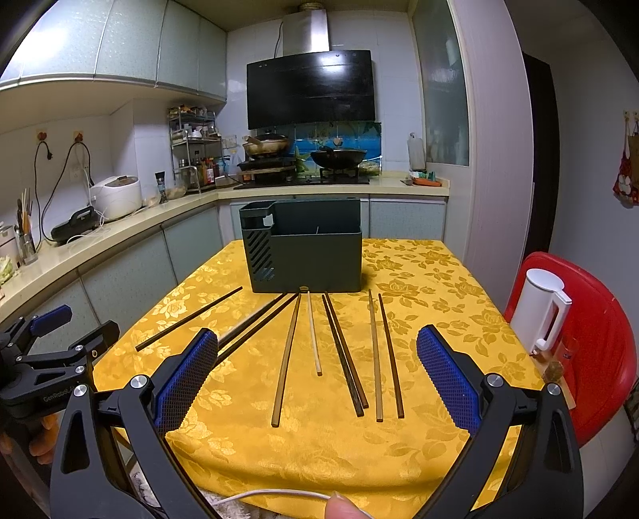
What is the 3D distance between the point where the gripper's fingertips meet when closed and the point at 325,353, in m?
0.200

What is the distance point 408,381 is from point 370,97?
5.076 ft

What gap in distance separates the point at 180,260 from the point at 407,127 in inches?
61.75

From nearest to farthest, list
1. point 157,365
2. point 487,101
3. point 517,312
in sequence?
point 157,365 → point 517,312 → point 487,101

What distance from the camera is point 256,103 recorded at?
1369 mm

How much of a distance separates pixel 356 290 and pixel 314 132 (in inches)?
56.25

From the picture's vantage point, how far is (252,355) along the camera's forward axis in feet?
1.015

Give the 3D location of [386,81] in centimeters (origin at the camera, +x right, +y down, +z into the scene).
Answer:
(46.9, -122.0, 128.3)

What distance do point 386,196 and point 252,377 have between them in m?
1.020

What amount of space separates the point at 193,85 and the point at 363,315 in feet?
5.312

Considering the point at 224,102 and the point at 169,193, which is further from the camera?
the point at 224,102

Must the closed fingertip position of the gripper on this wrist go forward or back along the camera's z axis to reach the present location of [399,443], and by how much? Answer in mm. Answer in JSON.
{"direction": "forward", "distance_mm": 50}

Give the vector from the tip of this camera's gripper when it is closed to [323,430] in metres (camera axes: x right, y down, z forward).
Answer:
(0.005, 0.131, 0.075)

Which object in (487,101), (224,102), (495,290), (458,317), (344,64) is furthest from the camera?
(224,102)

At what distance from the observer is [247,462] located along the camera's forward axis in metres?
0.166

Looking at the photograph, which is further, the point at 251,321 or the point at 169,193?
the point at 169,193

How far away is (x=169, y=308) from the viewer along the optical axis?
41.3 centimetres

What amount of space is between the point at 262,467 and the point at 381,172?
1.680 metres

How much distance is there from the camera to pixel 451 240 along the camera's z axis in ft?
3.348

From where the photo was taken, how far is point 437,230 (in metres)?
1.108

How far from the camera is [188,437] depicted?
182 millimetres

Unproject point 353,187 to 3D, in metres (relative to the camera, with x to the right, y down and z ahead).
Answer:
(0.170, -0.350, 1.105)

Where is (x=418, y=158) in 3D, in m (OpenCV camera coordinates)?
(0.642, -0.654, 1.368)

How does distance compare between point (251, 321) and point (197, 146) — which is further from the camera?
point (197, 146)

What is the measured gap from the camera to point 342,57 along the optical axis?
3.784ft

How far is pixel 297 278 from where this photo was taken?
1.463 feet

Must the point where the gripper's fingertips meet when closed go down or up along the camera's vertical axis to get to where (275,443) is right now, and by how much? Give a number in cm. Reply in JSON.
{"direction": "down", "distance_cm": 14.0}
